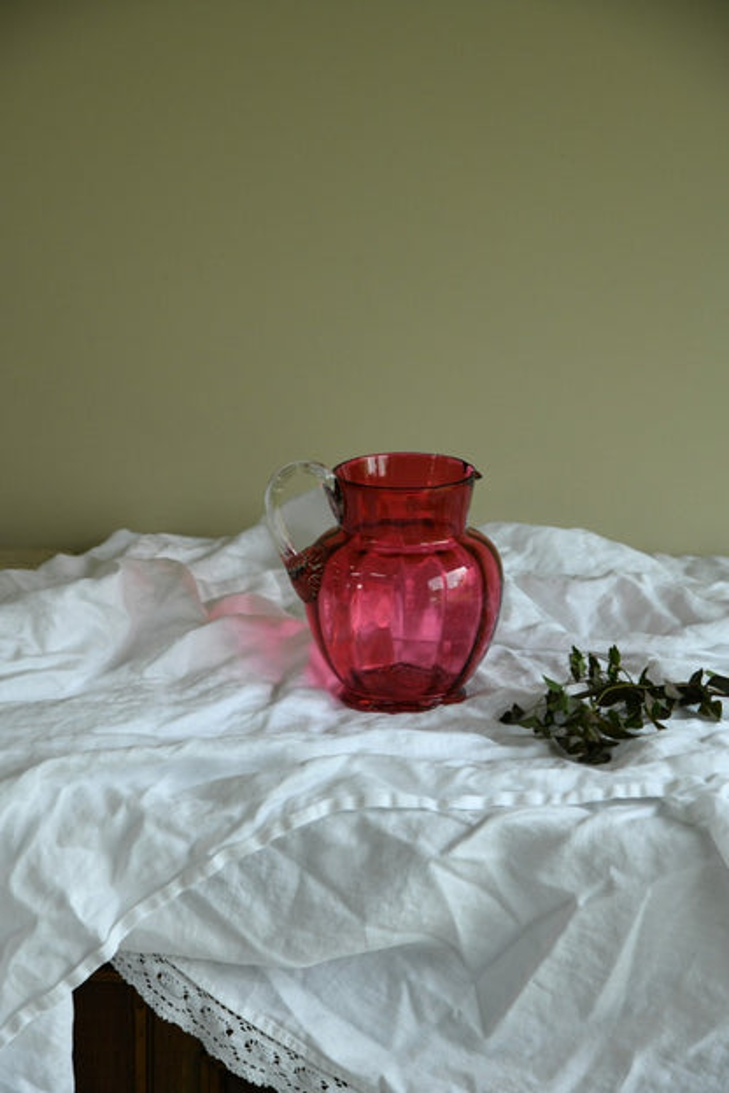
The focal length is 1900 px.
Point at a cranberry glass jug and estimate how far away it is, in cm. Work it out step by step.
Position in the image: (395, 577)
Edges: (367, 456), (426, 708)
Span in the image = sqrt((426 - 367)^2 + (708 - 456)^2) = 259 px
True span ≈ 17.8 cm
Depth = focal length * true span / span in the image = 1900 * 17.8 / 259 = 130.6 cm
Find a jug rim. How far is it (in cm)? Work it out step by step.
Position in the image: (407, 463)
Edges: (333, 470), (479, 472)
Span in the image = sqrt((479 - 333)^2 + (472 - 470)^2) = 146 px
True span ≈ 10.4 cm
Depth = focal length * true span / span in the image = 1900 * 10.4 / 146 = 135.3 cm
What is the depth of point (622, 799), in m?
1.16
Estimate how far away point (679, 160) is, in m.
1.78
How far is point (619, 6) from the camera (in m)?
1.75
